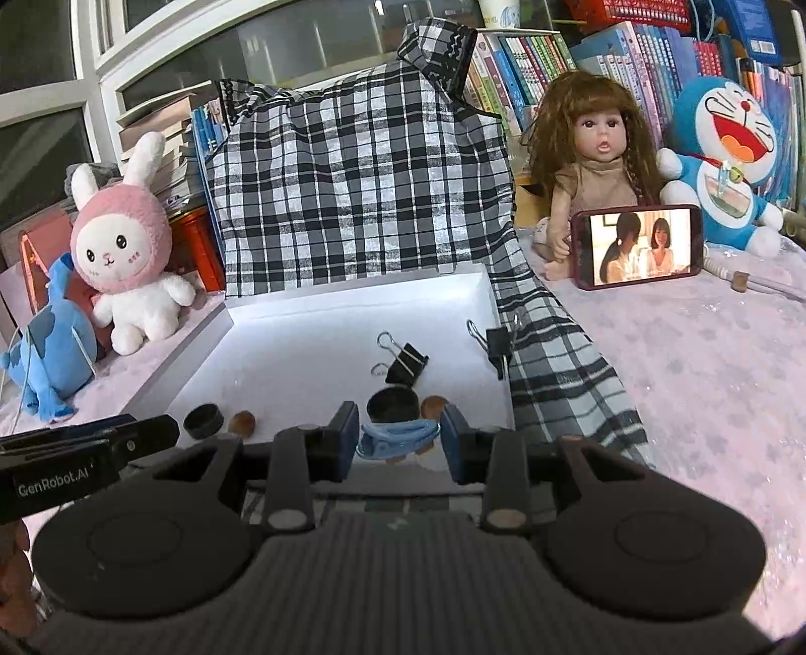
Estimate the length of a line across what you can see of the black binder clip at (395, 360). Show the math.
True span ~ 3.2 cm
Opposite edges: (385, 380), (405, 344)
Span in pixels = sqrt((405 - 385)**2 + (380 - 344)**2) = 41 px
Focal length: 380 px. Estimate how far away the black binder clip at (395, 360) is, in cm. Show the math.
Depth = focal length * true span / span in pixels = 380 * 3.2 / 41 = 29.7 cm
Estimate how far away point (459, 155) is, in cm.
42.7
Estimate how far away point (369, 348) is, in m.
0.325
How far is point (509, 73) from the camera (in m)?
0.448
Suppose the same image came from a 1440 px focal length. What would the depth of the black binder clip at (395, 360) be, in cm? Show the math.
Depth = focal length * true span / span in pixels = 1440 * 3.2 / 41 = 112.4 cm
